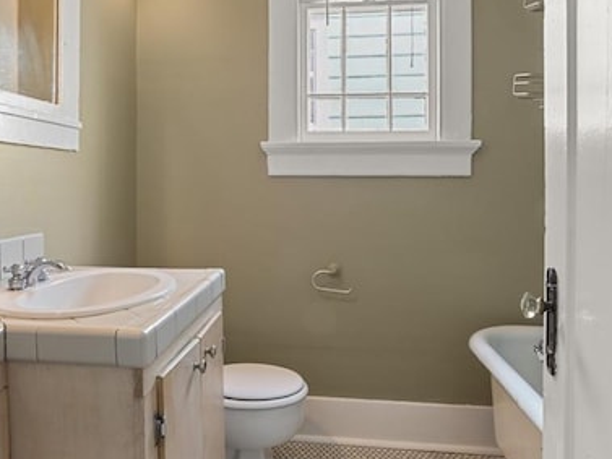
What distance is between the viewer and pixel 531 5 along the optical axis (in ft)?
5.15

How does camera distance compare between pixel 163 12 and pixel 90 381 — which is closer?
pixel 90 381

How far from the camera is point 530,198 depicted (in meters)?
2.43

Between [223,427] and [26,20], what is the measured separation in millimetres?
1397

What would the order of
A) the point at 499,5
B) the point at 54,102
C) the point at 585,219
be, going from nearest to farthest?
the point at 585,219
the point at 54,102
the point at 499,5

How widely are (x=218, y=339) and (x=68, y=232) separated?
2.50 feet

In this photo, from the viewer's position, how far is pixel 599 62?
2.48 feet

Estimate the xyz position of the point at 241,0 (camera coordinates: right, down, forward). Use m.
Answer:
(-0.30, -1.05, 2.45)

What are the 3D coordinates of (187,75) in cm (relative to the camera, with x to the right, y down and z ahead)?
(-55, -72, 250)

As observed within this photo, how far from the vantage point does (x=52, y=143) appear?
70.1 inches

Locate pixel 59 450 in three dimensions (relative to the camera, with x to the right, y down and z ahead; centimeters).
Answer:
(-47, 41, 103)

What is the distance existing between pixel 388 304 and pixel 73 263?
135 cm

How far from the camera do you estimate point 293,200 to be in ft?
8.25

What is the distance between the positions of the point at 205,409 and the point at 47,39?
128cm

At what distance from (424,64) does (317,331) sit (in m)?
1.29

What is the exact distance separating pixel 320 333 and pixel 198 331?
1.21 meters

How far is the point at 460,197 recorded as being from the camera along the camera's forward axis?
2464 mm

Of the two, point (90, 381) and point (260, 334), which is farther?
point (260, 334)

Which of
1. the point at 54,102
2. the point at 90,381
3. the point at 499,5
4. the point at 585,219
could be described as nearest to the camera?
the point at 585,219

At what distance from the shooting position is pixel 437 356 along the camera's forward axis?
2.53m

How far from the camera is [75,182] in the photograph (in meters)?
1.99

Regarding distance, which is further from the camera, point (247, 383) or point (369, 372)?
point (369, 372)

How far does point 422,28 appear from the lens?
247 cm
